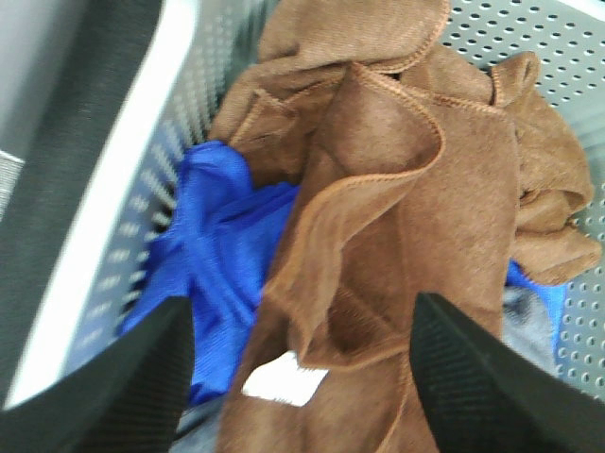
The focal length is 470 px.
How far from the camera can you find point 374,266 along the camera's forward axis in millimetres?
228

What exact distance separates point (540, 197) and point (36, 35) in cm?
32.6

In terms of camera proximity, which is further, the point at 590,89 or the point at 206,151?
the point at 590,89

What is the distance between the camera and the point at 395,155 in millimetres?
223

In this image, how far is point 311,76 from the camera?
0.809 feet

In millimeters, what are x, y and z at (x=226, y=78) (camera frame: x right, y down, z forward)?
(-41, -70, 257)

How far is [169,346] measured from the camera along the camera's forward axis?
0.326 ft

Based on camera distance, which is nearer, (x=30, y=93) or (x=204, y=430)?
(x=204, y=430)

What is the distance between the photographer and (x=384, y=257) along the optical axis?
233mm

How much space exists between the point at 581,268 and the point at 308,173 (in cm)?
17.1

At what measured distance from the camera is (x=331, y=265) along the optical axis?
0.188 metres

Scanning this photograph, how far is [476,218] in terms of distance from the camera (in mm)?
256

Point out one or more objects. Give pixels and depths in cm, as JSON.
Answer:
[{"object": "towel", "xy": [397, 216], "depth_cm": 25.5}, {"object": "tag", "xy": [284, 383], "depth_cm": 19.5}, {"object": "blue cloth", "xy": [217, 255], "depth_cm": 21.9}]

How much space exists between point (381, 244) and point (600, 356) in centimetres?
14.4

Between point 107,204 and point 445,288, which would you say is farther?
point 445,288

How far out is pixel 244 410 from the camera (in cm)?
19.9

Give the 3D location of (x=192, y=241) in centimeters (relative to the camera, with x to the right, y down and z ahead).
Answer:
(-5.1, 1.7, 22.1)

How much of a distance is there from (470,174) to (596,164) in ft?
0.311
